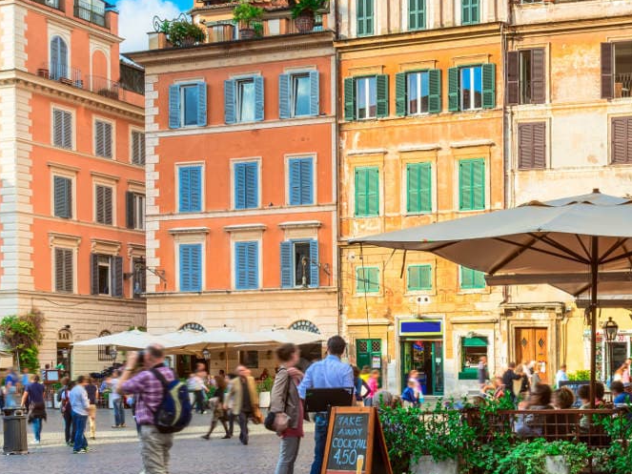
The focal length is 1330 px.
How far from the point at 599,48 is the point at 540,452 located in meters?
30.8

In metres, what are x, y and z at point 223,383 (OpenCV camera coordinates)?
(-2.12, 3.37, 30.56)

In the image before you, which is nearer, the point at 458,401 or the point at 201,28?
the point at 458,401

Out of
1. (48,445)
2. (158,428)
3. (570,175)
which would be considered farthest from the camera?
(570,175)

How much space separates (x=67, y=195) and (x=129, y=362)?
137 ft

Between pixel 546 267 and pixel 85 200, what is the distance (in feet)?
130

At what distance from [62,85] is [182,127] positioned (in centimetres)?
777

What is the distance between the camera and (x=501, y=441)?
11743 millimetres

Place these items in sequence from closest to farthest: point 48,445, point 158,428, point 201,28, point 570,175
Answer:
1. point 158,428
2. point 48,445
3. point 570,175
4. point 201,28

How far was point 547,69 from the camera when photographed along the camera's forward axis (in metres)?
41.0

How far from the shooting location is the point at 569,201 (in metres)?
12.7

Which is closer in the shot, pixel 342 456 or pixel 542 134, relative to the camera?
pixel 342 456

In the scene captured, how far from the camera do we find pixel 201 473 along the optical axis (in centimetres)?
1719

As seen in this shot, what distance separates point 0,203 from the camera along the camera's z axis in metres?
49.9

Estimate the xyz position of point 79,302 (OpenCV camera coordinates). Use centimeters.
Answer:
(-923, 257, 5223)

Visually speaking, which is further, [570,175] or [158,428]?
[570,175]

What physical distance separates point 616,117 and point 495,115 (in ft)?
12.5

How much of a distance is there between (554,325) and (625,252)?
27206mm

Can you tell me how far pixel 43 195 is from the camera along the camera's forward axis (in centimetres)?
5085

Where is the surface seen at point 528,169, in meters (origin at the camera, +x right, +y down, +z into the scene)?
(6.58, -2.10, 40.95)

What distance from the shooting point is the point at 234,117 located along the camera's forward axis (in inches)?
1801

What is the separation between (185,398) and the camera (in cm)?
1122

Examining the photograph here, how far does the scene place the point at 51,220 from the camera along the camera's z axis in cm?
5123
